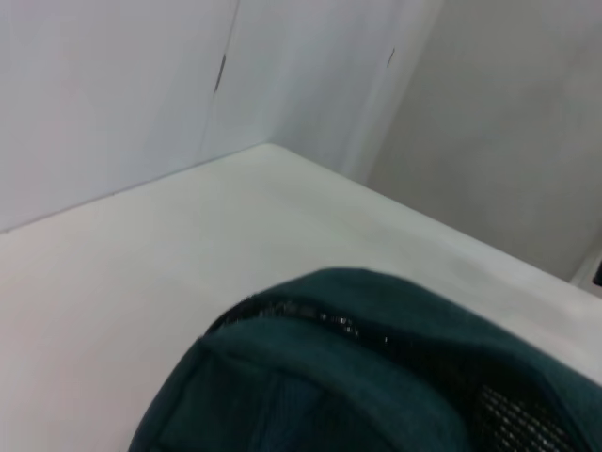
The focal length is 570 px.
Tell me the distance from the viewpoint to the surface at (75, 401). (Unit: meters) roughly 0.368 m
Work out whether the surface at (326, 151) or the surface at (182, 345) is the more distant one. the surface at (326, 151)
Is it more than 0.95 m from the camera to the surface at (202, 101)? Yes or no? no
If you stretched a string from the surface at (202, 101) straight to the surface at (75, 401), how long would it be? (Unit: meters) roughly 0.379 m
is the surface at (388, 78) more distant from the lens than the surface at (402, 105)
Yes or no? no
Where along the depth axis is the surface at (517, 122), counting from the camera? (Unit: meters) roughly 1.450 m
